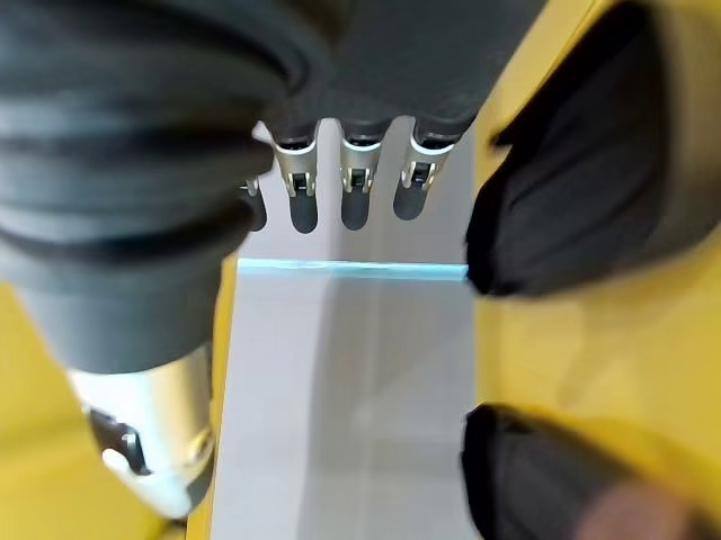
Operator: Checking: how far is pixel <692, 263> from pixel <703, 438> in centimeters? Number only.
Robot: 8.1
Operator: Measure pixel <202, 423> to pixel <646, 447>, straight line. In centimeters, please. Number only.
Robot: 23.6
Operator: Find the depth of pixel <393, 279>. In centimeters, please. Number only.
Robot: 71.7
